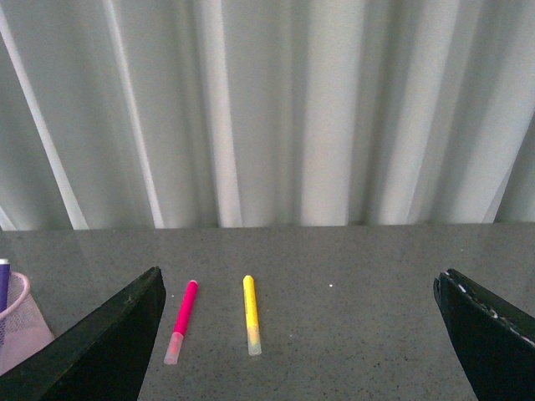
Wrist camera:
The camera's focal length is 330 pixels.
What is the depth gap between the gripper fingertips and the pink pen @ <183, 319>, along the approach direction only?
9.1 in
How far should you strafe to line up with the pink pen @ <183, 319>?
left: 4.8 in
up or down, end-effector frame, gripper line to the pink pen @ <183, 319>, how far
down: 11.2 in
